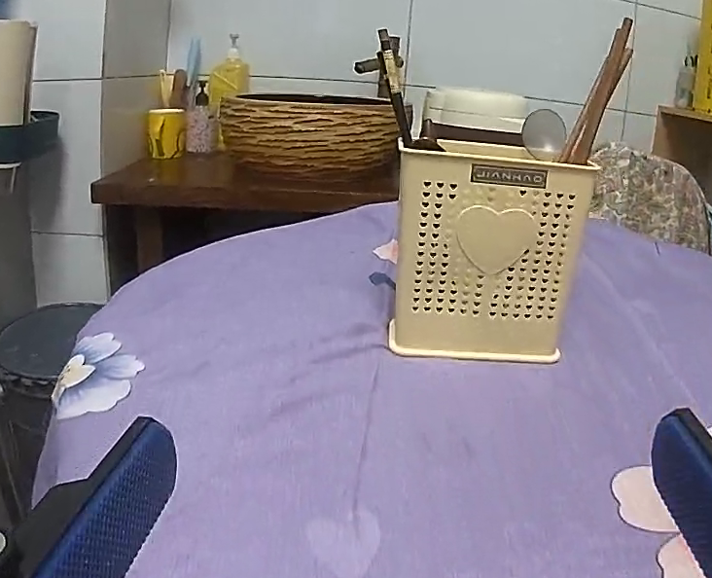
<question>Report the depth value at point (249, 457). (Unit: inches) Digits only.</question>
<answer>12.4</answer>
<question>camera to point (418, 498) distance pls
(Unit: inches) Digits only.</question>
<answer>11.5</answer>
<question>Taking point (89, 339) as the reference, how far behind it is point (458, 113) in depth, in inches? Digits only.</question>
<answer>20.3</answer>
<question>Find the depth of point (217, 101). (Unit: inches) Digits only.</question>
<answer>51.1</answer>
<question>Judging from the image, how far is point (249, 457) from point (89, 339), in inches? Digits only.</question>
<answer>7.4</answer>
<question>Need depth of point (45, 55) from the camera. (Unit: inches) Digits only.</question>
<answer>37.3</answer>
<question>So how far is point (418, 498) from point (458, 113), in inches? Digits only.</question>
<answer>30.3</answer>
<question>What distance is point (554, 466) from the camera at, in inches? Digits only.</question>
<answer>12.6</answer>
